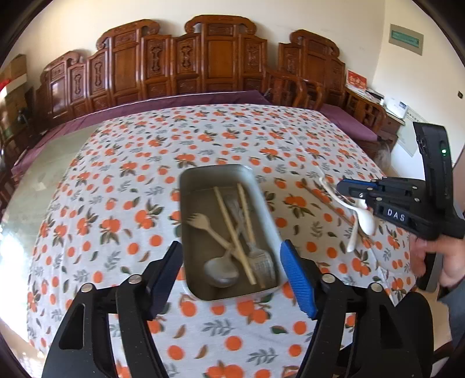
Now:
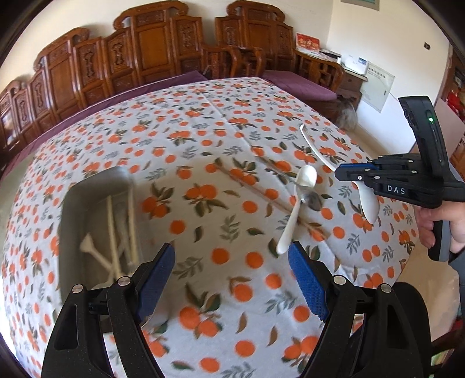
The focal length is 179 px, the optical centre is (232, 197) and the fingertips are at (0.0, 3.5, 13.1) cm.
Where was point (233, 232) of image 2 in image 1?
[319, 232]
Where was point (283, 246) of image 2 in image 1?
[351, 247]
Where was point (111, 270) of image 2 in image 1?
[229, 248]
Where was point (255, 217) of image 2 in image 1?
[331, 225]
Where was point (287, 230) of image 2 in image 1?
[352, 237]
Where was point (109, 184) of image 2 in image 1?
[224, 177]
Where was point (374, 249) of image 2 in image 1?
[399, 262]
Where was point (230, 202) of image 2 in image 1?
[315, 212]
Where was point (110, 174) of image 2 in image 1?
[228, 169]
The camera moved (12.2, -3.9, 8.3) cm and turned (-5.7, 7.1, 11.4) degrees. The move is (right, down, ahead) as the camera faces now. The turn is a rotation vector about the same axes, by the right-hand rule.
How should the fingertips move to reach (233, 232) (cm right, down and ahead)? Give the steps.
In image 1: (319, 232)
Lens distortion: too large to triangulate
Estimated depth ≈ 22.4 cm
Right of the camera = (x - centre x) * depth / focal length = (233 - 232) * 22.4 / 179 = 0.1 cm
Down from the camera = (y - centre y) * depth / focal length = (232 - 197) * 22.4 / 179 = 4.4 cm
Offset = (right, down, depth) - fingertips = (0.1, 4.4, 22.4) - (0.0, 3.5, 13.1) = (0.1, 0.9, 9.3) cm
If I closed now, would that point be between the fingertips? no
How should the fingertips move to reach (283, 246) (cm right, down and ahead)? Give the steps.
In image 1: (351, 247)
Lens distortion: too large to triangulate
Estimated depth ≈ 20.4 cm
Right of the camera ≈ 6.1 cm
Down from the camera ≈ 5.8 cm
Offset = (right, down, depth) - fingertips = (6.1, 5.8, 20.4) - (0.0, 3.5, 13.1) = (6.1, 2.3, 7.3) cm
If I closed now, would that point be between the fingertips? no
